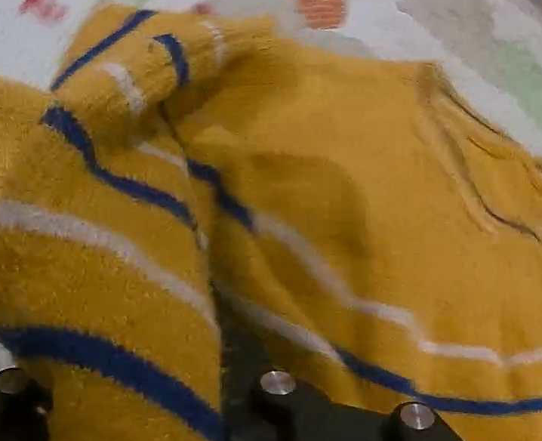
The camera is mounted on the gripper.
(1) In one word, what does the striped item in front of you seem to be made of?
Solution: Fabric
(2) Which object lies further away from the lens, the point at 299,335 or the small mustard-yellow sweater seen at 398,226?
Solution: the small mustard-yellow sweater seen at 398,226
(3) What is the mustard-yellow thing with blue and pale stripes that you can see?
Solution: A striped top
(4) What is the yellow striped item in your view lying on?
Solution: It is lying on a whitish surface with a colored pattern.
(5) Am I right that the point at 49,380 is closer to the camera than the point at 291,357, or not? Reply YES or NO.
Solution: YES
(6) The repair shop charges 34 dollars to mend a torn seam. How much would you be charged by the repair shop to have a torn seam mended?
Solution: 34 dollars
